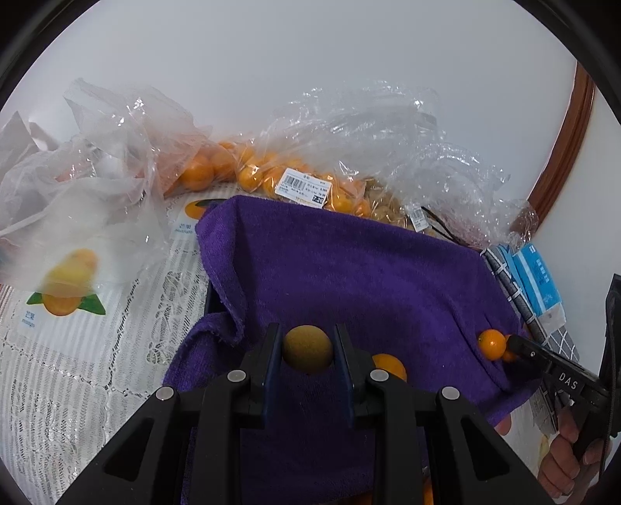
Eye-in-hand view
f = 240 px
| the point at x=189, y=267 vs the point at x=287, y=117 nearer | the point at x=189, y=267 |
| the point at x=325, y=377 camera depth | 0.140 meters |
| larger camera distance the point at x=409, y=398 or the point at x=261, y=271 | the point at x=261, y=271 |
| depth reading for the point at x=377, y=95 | 0.269 meters |
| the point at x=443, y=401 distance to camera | 0.061 meters |
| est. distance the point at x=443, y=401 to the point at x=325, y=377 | 0.089 meters |
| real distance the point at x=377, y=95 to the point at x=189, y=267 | 0.333 meters |
